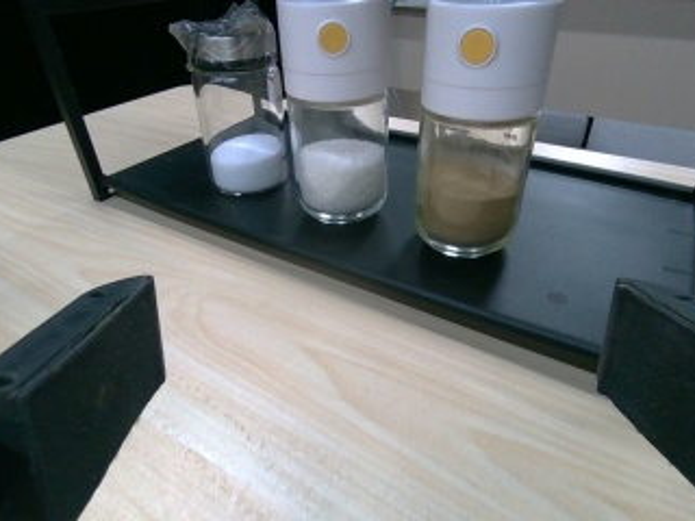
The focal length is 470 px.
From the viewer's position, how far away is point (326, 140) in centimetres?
26.8

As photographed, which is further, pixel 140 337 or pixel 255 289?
pixel 255 289

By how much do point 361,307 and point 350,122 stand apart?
102 mm

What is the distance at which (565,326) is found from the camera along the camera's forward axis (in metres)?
0.226

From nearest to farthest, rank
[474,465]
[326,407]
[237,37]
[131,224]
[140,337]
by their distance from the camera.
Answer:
[140,337] < [474,465] < [326,407] < [237,37] < [131,224]

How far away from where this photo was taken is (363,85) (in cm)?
25.1

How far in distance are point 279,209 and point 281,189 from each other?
30 mm

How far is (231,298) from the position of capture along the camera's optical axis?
10.37 inches

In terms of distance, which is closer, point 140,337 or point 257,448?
point 140,337

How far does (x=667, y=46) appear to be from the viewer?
4.198 ft

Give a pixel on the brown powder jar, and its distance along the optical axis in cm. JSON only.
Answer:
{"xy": [474, 131], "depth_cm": 22.5}

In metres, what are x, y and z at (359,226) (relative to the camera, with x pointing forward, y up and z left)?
(0.306, 0.022, -0.007)

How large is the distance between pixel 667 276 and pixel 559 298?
6.7 centimetres

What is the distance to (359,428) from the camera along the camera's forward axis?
194 millimetres

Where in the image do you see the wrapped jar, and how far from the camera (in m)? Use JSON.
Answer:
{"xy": [239, 103], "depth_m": 0.303}

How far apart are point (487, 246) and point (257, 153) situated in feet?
0.548

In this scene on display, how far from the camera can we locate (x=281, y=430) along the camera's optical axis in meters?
0.192

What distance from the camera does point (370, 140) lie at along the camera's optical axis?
27.3 centimetres

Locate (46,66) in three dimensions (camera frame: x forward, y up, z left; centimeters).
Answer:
(30.5, 12.9, 19.9)
